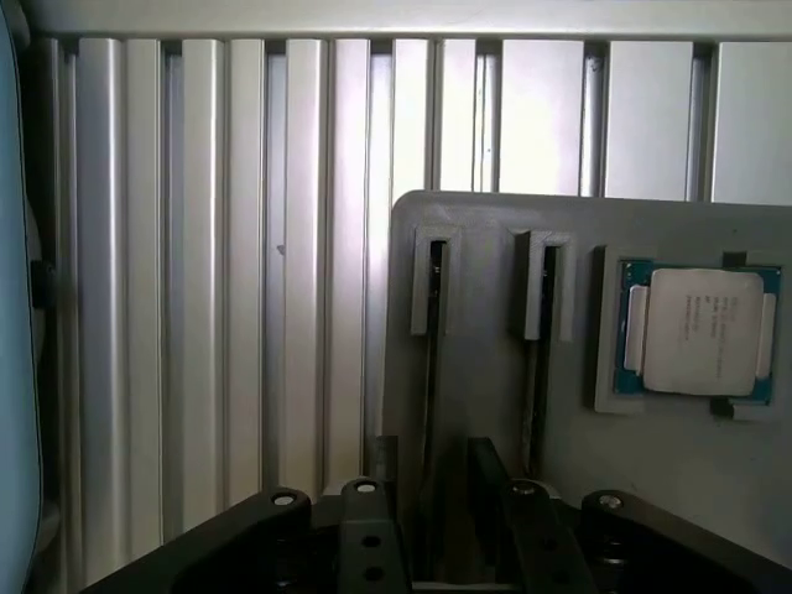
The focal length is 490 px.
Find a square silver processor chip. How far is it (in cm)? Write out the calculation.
Pixel: (705, 312)
Edge pixels: (698, 393), (708, 270)
Apparent size = sqrt((708 - 698)**2 + (393 - 270)**2) = 123 px
True size ~ 4.1 cm
Depth = focal length * true size / apparent size = 490 * 4.1 / 123 = 16.3 cm
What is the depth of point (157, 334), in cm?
18.6
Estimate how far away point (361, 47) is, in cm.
17.9
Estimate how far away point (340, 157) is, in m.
0.18
